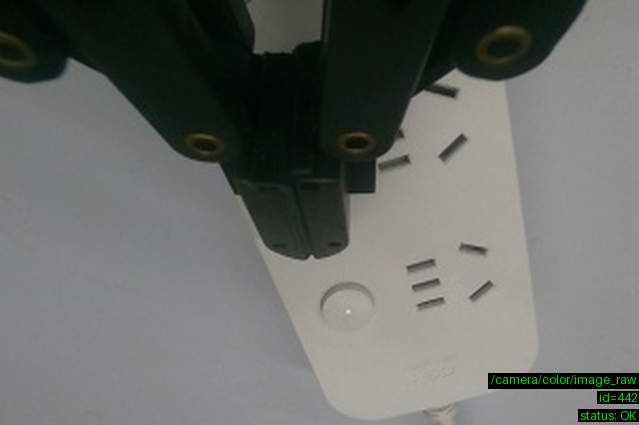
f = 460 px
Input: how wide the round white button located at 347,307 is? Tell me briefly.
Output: 0.014 meters
